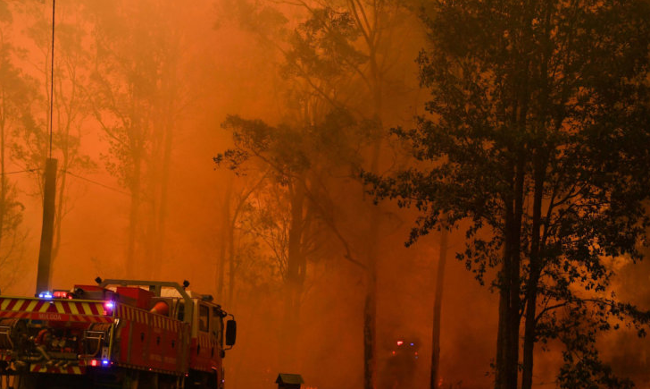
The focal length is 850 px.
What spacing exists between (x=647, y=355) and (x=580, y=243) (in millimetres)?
18666

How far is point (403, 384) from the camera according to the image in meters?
34.7

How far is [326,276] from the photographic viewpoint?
146 ft

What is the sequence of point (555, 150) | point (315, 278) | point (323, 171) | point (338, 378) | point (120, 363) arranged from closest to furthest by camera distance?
point (120, 363)
point (555, 150)
point (323, 171)
point (338, 378)
point (315, 278)

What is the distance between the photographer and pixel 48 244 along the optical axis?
890 inches

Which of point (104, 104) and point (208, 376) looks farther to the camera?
point (104, 104)

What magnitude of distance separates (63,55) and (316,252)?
2618 centimetres

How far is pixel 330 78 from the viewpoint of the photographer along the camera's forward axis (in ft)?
108

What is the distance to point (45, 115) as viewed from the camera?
55922mm

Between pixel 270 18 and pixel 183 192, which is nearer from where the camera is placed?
pixel 270 18

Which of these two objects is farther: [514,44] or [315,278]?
[315,278]

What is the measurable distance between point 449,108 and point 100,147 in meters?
45.1

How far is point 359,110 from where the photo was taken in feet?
109

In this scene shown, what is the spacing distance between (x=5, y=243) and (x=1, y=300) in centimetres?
4691

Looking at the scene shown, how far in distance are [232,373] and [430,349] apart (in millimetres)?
17905

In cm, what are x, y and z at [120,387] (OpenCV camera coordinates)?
(-338, 318, 1386)

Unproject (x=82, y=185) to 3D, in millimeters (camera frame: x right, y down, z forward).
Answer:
(-16921, -627, 58734)

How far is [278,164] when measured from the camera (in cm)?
3043

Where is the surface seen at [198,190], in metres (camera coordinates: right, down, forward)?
(-8.14, -0.23, 54.52)

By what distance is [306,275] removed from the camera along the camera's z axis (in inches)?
2023

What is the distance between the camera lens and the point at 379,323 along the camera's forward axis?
36521 millimetres

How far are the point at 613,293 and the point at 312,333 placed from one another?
27485 millimetres

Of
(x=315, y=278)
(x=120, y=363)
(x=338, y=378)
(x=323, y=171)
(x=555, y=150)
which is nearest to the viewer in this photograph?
(x=120, y=363)
